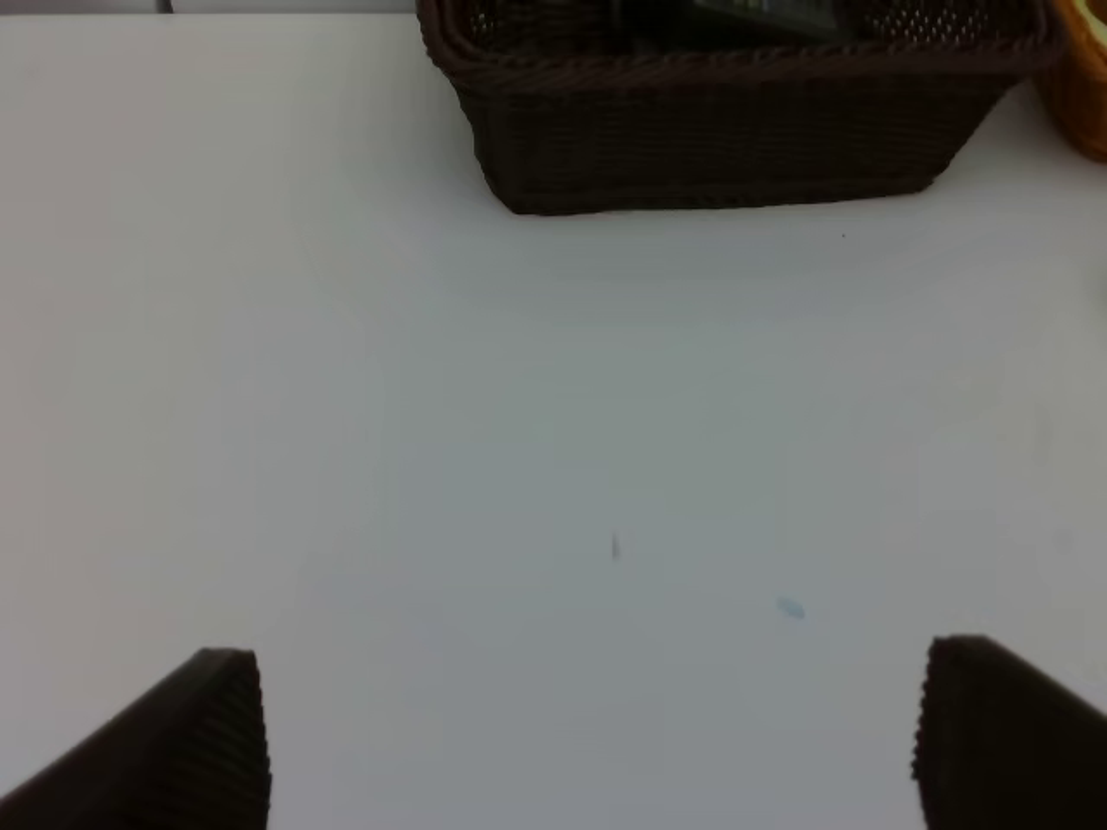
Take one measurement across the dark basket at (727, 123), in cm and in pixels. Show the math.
Actual size ≈ 25.4 cm
Edge pixels: (460, 108), (993, 108)
Apparent size = 993 - 460 = 533 px
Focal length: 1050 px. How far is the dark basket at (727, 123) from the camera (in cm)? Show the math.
Depth = focal length × actual size / apparent size = 1050 × 25.4 / 533 = 50.0 cm
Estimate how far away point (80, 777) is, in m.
0.089
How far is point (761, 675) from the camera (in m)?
0.400
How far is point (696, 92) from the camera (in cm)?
46.9
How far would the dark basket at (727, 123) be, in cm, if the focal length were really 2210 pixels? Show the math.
Depth = focal length × actual size / apparent size = 2210 × 25.4 / 533 = 105.3 cm
